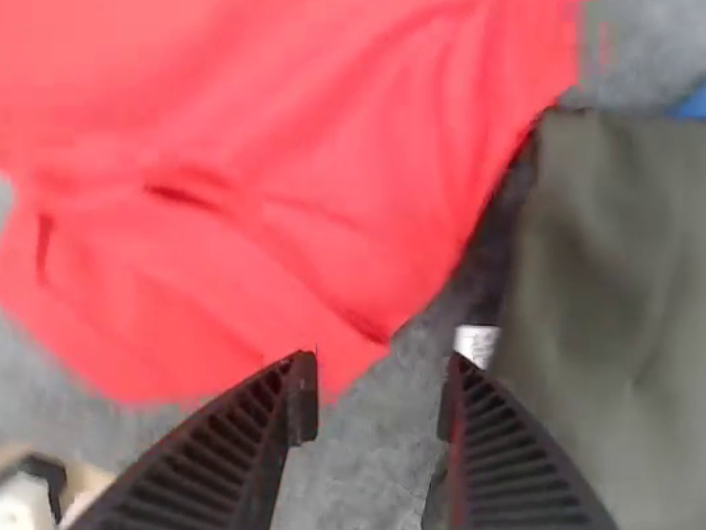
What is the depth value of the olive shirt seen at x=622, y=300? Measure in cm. Somewhere near 18.1 centimeters.
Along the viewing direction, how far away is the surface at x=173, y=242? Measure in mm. The surface at x=173, y=242 sits about 198 millimeters away.
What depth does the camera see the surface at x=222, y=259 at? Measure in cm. It's about 20.1 centimeters away.
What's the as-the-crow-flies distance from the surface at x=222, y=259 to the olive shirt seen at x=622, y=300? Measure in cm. Just about 12.8 centimeters.
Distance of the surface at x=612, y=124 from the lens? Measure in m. Around 0.166 meters.
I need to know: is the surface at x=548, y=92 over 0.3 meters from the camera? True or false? false
